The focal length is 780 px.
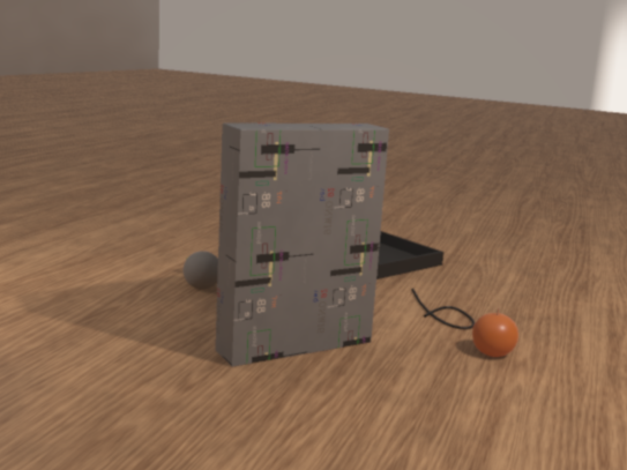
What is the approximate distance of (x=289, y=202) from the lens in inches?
36.10

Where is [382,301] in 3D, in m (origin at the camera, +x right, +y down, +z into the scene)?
(0.107, 0.103, 1.192)

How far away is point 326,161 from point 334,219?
7.5 cm

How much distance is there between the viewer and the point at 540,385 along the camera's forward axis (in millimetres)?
933

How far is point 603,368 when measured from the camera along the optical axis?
990 millimetres

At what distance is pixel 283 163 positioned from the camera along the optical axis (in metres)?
0.90

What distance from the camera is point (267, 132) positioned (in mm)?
880

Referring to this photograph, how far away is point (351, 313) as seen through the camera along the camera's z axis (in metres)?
1.00

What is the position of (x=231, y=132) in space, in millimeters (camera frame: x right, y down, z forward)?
(-93, -117, 886)

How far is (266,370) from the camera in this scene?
3.063 ft

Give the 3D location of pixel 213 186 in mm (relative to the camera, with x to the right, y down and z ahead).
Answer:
(-250, -121, 1952)

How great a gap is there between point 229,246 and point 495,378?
0.36 meters

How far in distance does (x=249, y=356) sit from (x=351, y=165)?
0.26 m

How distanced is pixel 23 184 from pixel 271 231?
44.26 inches

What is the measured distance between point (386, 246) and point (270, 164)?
637 millimetres

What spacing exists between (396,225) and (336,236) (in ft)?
2.38

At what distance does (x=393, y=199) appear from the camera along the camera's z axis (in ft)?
6.36

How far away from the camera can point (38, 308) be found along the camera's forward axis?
108.5cm
